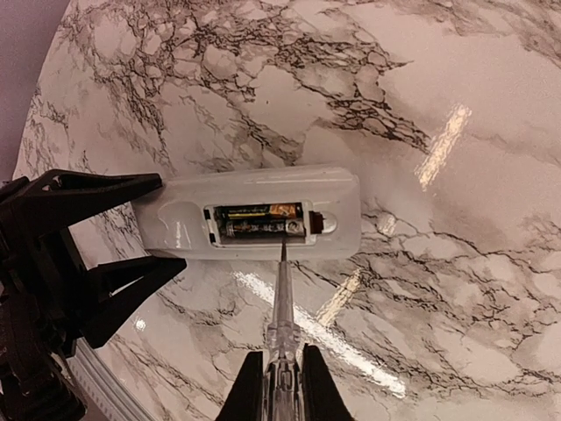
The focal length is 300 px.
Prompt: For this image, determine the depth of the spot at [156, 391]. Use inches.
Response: Around 11in

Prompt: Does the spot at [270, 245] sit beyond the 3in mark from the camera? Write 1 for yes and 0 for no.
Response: 1

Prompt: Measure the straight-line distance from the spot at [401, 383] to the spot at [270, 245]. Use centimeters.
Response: Around 14cm

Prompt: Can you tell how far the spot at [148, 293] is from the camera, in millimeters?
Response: Around 164mm

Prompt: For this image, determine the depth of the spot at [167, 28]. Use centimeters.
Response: Around 24cm

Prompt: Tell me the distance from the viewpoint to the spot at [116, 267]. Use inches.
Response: Around 7in

